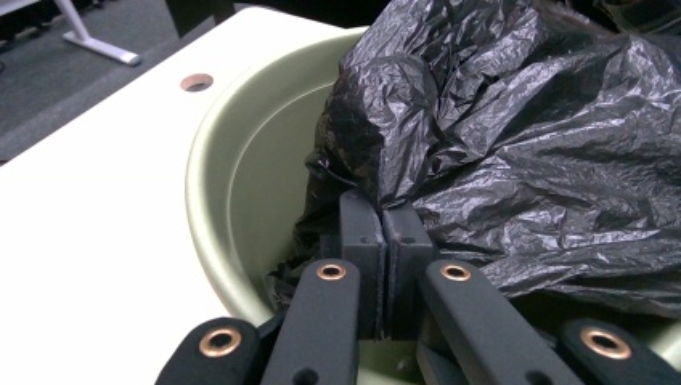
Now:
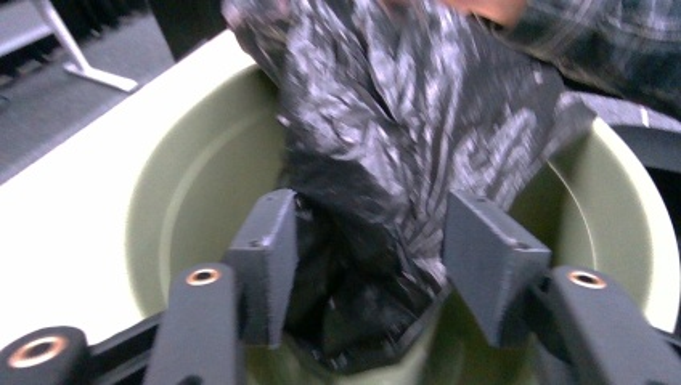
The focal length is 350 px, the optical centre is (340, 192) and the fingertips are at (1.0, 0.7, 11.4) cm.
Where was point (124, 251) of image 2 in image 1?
[204, 211]
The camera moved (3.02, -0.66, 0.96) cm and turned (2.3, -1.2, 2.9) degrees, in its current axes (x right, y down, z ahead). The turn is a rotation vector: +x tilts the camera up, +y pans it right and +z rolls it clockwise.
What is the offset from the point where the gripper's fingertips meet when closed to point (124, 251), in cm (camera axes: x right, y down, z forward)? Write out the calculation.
Match in image 1: (204, 211)
Lens distortion: small
Without the rotation = (204, 211) rotated by (-2.3, 1.2, -2.9) degrees = (213, 232)
Disparity in x = 213 - 124 = 89 px
Pixels from centre = 213 - 340 = -127 px
Depth = (focal length * move right - pixels from centre * move ahead) / disparity = (350 * 3.02 - (-127) * 0.96) / 89 = (1057 - (-121.92)) / 89 = 1178.92 / 89 = 13.2 cm
Right of the camera = (x - centre x) * depth / focal length = (124 - 340) * 13.2 / 350 = -8.1 cm
Down from the camera = (y - centre y) * depth / focal length = (251 - 192) * 13.2 / 350 = 2.2 cm
Offset = (right, down, depth) - fingertips = (-8.1, 2.2, 13.2) - (1.0, 0.7, 11.4) = (-9.1, 1.5, 1.8) cm
Is that point where the fingertips would close? no
